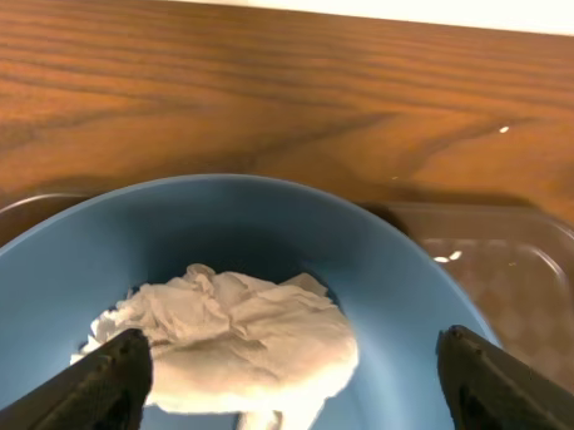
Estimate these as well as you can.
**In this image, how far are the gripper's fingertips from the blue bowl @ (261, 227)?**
approximately 63 millimetres

